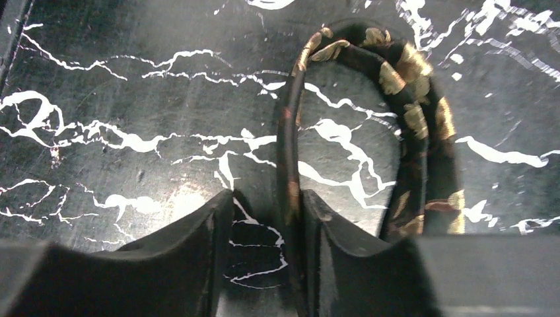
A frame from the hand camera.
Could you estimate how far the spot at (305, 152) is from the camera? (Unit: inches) It's roughly 6.4 inches from the lens.
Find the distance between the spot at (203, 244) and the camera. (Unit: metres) It's 0.084 metres away.
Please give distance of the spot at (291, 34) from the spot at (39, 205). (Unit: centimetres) About 16.8 centimetres.
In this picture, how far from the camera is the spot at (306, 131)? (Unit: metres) Looks like 0.164 metres.
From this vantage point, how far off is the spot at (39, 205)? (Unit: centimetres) Roughly 15.0 centimetres from the viewpoint.
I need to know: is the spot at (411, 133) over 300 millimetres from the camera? no
